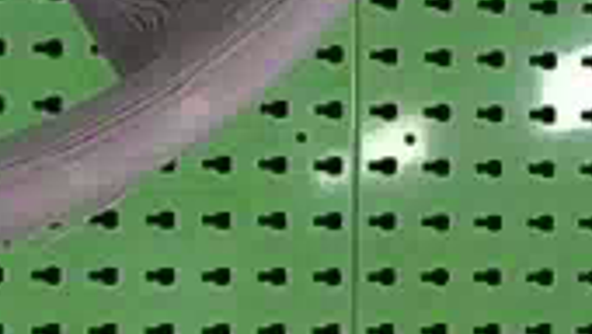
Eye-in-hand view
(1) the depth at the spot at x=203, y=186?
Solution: Roughly 66.2 centimetres from the viewpoint.
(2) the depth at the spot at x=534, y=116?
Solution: Roughly 73.7 centimetres from the viewpoint.
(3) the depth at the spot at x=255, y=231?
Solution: Roughly 66.8 centimetres from the viewpoint.
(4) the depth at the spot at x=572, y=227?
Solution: Roughly 72.4 centimetres from the viewpoint.
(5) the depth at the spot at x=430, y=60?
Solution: Roughly 71.6 centimetres from the viewpoint.
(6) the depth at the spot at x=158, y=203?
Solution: Roughly 65.3 centimetres from the viewpoint.
